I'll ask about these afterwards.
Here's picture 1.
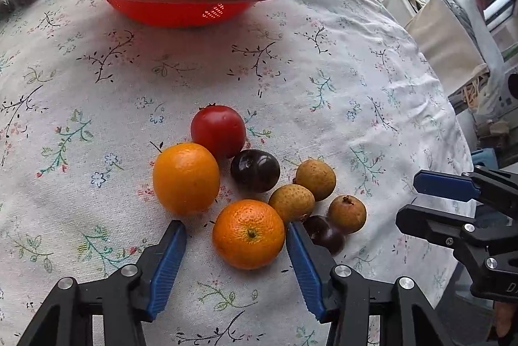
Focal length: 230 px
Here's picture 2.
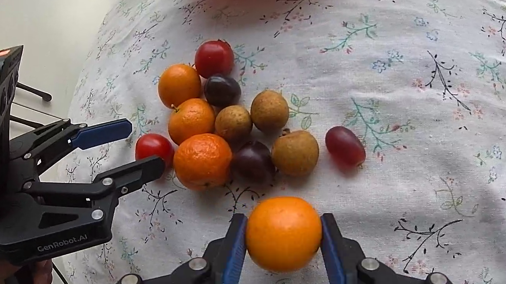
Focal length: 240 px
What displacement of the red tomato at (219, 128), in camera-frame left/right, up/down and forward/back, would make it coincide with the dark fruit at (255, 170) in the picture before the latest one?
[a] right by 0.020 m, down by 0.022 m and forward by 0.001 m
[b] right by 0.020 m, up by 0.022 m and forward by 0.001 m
a

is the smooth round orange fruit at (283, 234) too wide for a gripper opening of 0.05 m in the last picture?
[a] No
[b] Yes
a

